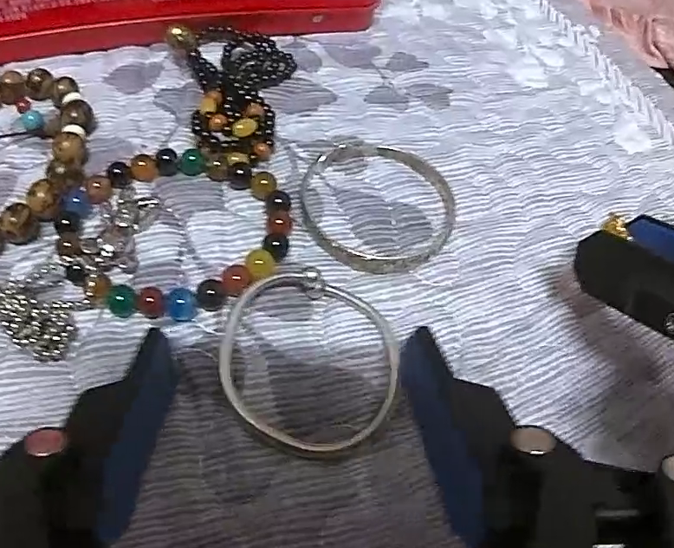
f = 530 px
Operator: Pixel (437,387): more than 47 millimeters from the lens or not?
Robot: Yes.
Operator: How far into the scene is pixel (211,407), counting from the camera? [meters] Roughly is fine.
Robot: About 0.12 meters.
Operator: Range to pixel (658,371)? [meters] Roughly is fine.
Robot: About 0.15 meters.
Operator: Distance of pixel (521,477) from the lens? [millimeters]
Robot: About 77 millimeters.
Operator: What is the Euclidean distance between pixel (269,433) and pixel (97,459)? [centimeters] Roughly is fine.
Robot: About 5 centimeters.
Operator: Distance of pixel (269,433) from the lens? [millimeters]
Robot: About 119 millimeters.
